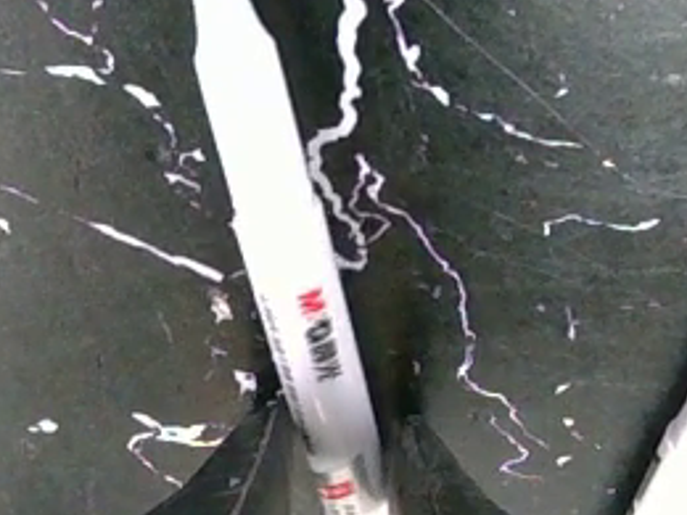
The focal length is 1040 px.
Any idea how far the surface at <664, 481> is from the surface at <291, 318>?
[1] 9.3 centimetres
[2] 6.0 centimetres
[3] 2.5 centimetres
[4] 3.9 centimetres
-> 2
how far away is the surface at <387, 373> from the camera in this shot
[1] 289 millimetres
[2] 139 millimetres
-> 2
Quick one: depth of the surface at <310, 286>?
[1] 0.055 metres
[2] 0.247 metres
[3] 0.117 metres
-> 3
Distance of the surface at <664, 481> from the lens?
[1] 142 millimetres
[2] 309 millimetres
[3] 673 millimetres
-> 1
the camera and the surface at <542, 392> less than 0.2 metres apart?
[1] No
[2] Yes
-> 2
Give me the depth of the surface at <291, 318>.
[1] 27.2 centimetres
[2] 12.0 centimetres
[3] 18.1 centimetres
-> 2
